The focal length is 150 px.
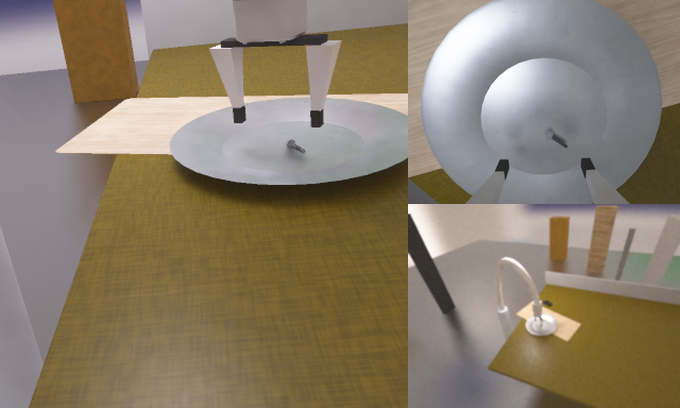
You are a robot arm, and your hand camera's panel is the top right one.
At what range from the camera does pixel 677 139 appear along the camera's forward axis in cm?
17.9

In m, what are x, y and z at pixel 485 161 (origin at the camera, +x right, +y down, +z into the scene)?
(-0.066, 0.067, 0.165)

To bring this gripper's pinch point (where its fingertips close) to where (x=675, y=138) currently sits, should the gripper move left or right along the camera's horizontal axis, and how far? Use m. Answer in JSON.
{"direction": "right", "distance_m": 0.159}

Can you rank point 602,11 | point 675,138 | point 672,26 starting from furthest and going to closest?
point 675,138
point 672,26
point 602,11

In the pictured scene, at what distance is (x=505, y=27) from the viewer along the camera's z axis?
0.404 feet

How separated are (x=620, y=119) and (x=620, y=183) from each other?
80mm

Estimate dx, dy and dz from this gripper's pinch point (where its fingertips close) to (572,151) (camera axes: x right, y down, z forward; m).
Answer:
(0.032, -0.001, 0.032)

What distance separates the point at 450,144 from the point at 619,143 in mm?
182

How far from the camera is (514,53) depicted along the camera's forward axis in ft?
0.44

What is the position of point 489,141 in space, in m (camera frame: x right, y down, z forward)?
(-0.060, 0.044, 0.163)

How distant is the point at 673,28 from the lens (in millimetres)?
141

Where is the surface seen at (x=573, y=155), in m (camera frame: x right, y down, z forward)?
(0.034, 0.064, 0.174)

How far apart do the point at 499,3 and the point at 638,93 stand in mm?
150

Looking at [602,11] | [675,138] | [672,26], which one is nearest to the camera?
[602,11]

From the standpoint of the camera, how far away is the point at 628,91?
0.481 ft

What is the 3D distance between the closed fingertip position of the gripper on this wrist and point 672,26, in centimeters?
17.9

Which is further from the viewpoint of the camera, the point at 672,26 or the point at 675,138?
the point at 675,138

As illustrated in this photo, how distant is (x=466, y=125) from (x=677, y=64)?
227 millimetres

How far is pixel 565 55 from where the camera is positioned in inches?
5.45

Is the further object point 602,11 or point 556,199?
point 556,199

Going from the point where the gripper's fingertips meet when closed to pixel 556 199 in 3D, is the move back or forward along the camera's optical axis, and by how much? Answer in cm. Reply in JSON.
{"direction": "forward", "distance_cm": 4.1}

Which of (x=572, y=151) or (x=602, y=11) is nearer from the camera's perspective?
(x=602, y=11)

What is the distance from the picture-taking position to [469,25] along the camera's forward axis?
0.12m

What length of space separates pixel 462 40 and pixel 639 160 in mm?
217

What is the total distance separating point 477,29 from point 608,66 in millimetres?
120

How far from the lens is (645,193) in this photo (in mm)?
202

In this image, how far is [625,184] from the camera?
0.20 m
